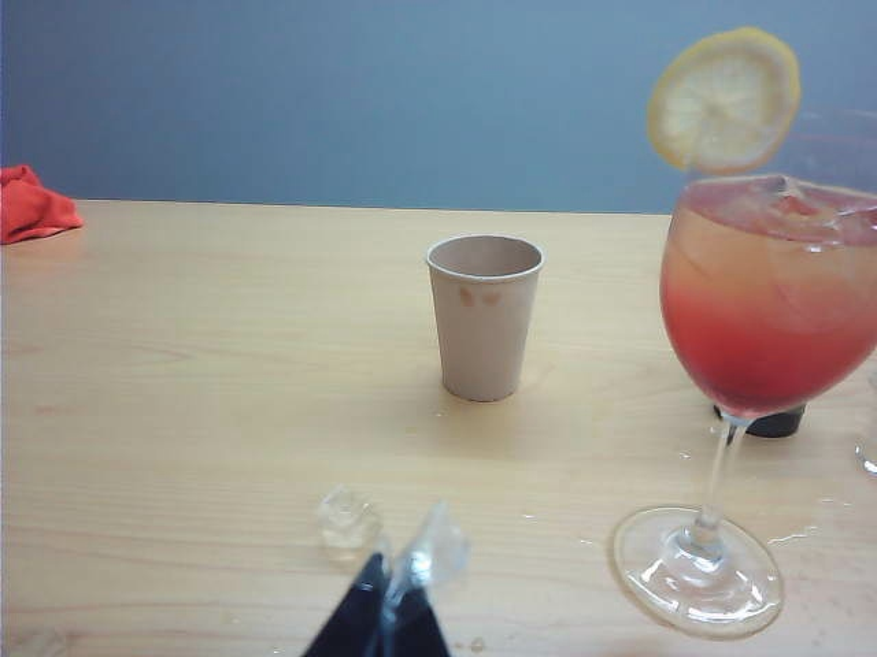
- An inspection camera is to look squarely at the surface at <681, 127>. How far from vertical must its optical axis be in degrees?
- About 88°
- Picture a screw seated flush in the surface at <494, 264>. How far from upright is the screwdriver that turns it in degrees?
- About 76°
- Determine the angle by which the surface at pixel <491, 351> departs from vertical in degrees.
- About 7°
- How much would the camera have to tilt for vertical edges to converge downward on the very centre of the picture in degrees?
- About 62°
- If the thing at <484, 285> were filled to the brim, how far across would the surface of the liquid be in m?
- About 0.07 m
